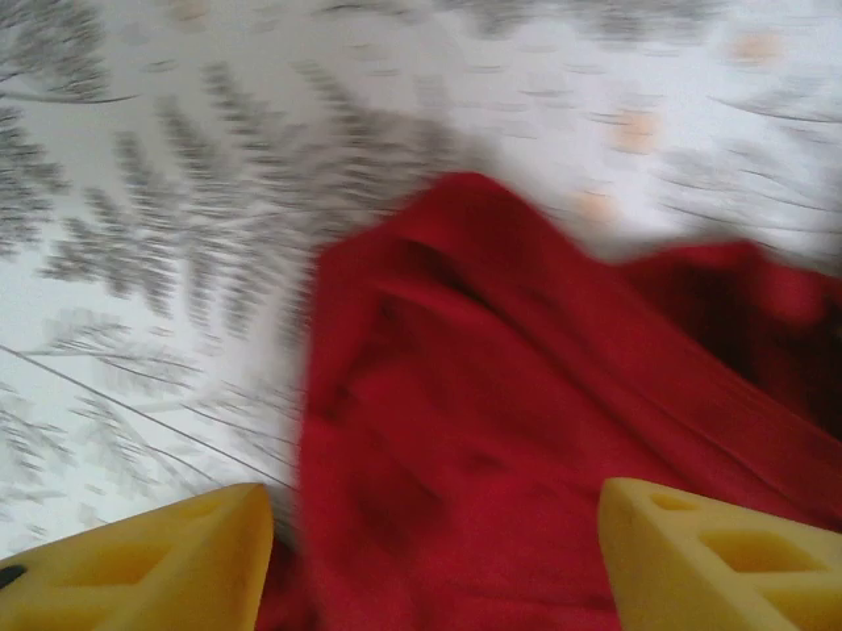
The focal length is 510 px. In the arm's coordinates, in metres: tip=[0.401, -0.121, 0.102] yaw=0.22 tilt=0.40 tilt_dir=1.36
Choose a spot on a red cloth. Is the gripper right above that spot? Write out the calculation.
Red cloth: at (497, 371)
Where the gripper would land: (387, 389)
Error right in the picture: about 0.039 m
Error up in the picture: about 0.006 m
Picture right, in the arm's axes = (cos(yaw), sin(yaw)) = (cos(0.22), sin(0.22)) = (0.976, 0.218)
Picture up, in the arm's axes = (-sin(yaw), cos(yaw)) = (-0.218, 0.976)
Move = error right * picture right + error up * picture up = 0.039 * (0.976, 0.218) + 0.006 * (-0.218, 0.976) = (0.037, 0.014) m
Target = tip + move = (0.401, -0.121) + (0.037, 0.014) = (0.438, -0.107) m
Length of the move = sqrt(0.037^2 + 0.014^2) = 0.040 m
Lined up (within 0.02 m)? 0.040 >= 0.02, so no
